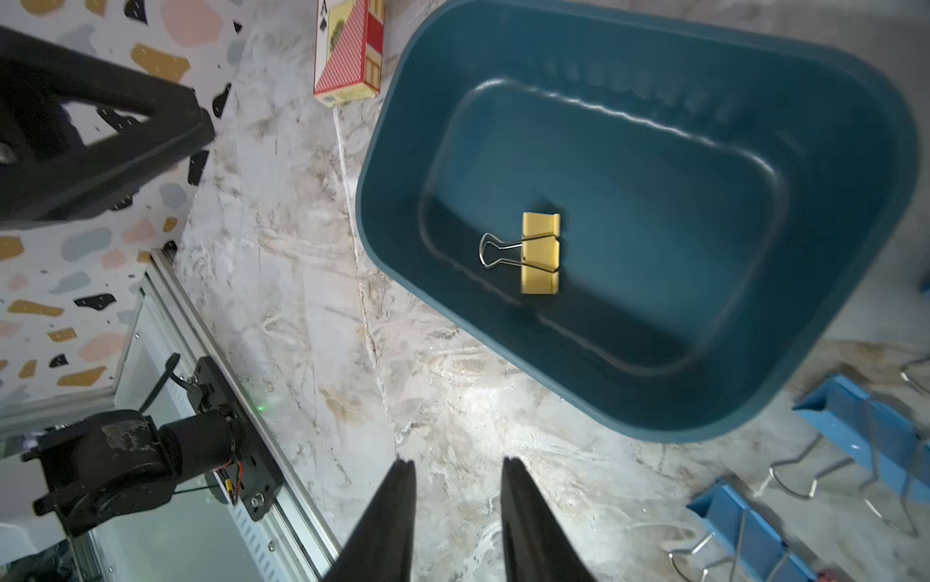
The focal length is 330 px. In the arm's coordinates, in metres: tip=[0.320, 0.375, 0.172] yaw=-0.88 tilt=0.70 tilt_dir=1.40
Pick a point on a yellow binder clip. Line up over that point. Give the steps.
Yellow binder clip: at (537, 263)
Going straight down, the gripper lands at: (564, 378)
Offset right in the image ≈ -0.013 m
Offset up in the image ≈ 0.073 m
Image right, in the arm's axes = (cos(yaw), sin(yaw)) = (cos(-0.88), sin(-0.88)) = (0.637, -0.771)
Image up, in the arm's axes = (-sin(yaw), cos(yaw)) = (0.771, 0.637)
Move = offset right × image right + offset up × image up = -0.013 × (0.637, -0.771) + 0.073 × (0.771, 0.637) = (0.048, 0.057) m
Target = tip + move = (0.320, 0.375) + (0.048, 0.057) = (0.368, 0.432) m
Distance to move = √(0.048² + 0.057²) = 0.075 m
Lined up before the move (within 0.02 m)? 0.075 ≥ 0.02, so no
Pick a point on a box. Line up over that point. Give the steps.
Box: at (350, 21)
Going straight down, the gripper lands at: (564, 378)
Offset right in the image ≈ -0.175 m
Offset up in the image ≈ 0.283 m
Image right, in the arm's axes = (cos(yaw), sin(yaw)) = (cos(-0.88), sin(-0.88)) = (0.637, -0.771)
Image up, in the arm's axes = (-sin(yaw), cos(yaw)) = (0.771, 0.637)
Move = offset right × image right + offset up × image up = -0.175 × (0.637, -0.771) + 0.283 × (0.771, 0.637) = (0.107, 0.315) m
Target = tip + move = (0.320, 0.375) + (0.107, 0.315) = (0.427, 0.690) m
Distance to move = √(0.107² + 0.315²) = 0.333 m
Lined up before the move (within 0.02 m)? 0.333 ≥ 0.02, so no
